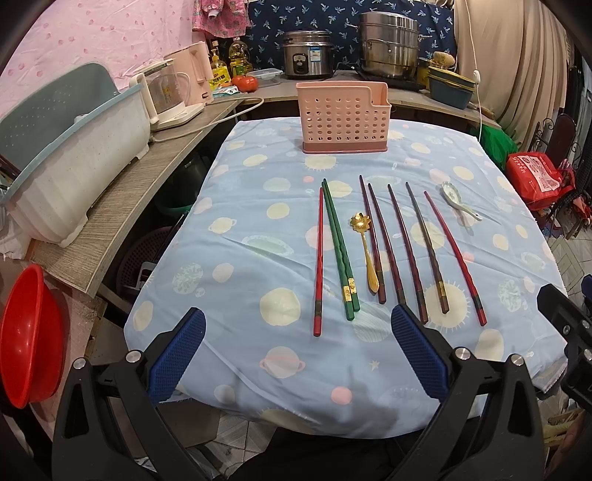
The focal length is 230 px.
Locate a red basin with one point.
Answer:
[26, 332]

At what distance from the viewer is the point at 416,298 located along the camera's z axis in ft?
0.76

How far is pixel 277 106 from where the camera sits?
0.75 m

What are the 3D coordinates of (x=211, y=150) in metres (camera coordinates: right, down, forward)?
(-0.304, -0.324, 0.732)

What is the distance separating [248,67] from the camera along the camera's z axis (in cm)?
88.9

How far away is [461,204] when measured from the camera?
308 millimetres

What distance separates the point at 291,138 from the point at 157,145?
0.35 m

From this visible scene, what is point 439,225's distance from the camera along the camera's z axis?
294 millimetres

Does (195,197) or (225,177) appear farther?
(195,197)

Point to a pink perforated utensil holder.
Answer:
[344,118]

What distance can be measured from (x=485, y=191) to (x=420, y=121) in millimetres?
616

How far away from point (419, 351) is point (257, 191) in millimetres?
354

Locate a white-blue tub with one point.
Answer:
(74, 159)

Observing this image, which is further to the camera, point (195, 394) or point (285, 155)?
point (285, 155)

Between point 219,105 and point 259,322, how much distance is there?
0.69 m

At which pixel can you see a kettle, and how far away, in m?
(166, 96), 0.491 m

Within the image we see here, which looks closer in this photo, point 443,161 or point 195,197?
point 443,161

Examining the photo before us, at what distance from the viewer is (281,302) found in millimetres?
248

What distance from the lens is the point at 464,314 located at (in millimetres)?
205

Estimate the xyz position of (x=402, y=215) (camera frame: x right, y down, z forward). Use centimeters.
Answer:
(16.0, -3.7, 31.5)

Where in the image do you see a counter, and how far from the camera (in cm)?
(122, 200), 32.3 cm

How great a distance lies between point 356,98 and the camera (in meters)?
0.35

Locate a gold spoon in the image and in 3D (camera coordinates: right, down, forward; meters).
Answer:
(366, 251), at (0.089, 0.014, 0.281)
